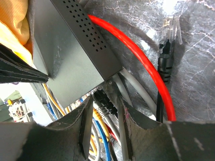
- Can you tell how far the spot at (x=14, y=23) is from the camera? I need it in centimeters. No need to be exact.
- 24 centimeters
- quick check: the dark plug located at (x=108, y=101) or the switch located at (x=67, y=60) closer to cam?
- the switch
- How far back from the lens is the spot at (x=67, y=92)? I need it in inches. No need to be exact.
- 7 inches
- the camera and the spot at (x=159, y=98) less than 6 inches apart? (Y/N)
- Y
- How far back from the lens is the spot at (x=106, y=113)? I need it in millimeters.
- 157 millimeters
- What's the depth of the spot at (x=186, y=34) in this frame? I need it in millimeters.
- 83 millimeters
